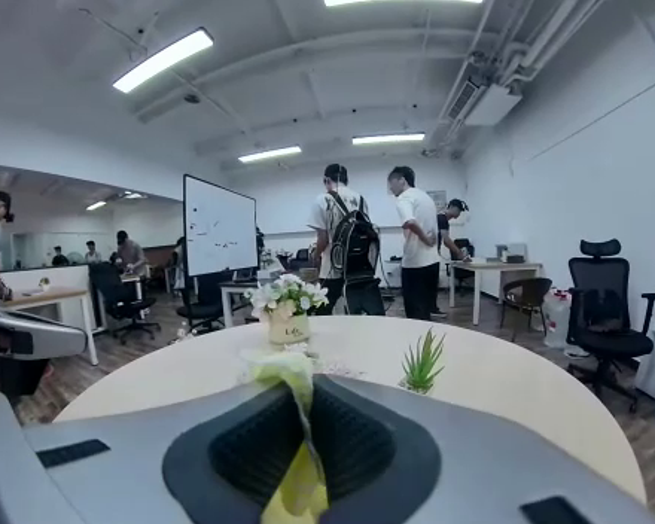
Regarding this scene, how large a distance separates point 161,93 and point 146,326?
145.35 inches

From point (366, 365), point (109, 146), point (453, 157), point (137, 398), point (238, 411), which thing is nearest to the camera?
point (238, 411)

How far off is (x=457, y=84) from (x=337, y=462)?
383.6 centimetres

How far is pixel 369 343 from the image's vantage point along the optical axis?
0.606m

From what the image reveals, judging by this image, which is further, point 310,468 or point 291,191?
point 291,191

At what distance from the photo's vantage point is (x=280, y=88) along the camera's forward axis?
9.944 ft

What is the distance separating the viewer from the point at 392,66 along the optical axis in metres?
2.623

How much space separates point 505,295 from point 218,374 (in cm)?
295.6

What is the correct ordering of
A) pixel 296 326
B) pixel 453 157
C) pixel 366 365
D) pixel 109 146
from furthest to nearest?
pixel 453 157, pixel 109 146, pixel 296 326, pixel 366 365

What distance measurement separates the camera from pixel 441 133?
3.982 metres

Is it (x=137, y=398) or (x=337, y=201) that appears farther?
(x=337, y=201)

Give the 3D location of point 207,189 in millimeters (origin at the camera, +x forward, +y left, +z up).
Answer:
(2030, 1201, 737)

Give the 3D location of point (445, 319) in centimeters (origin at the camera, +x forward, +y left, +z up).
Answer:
(295.8, -166.7, -79.7)

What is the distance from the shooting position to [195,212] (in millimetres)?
1874

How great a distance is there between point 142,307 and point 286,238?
3.366 metres

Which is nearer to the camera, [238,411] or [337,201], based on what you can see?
[238,411]

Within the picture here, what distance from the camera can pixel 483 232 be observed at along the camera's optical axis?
4.034 metres

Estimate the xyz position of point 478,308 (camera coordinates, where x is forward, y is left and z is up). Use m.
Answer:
(2.682, -1.998, -0.610)

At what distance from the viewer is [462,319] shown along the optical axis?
9.550 ft

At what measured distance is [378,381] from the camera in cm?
41.0

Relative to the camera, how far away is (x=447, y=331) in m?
0.643

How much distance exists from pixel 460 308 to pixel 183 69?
18.078 feet

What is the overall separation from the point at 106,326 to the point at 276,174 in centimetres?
466.0
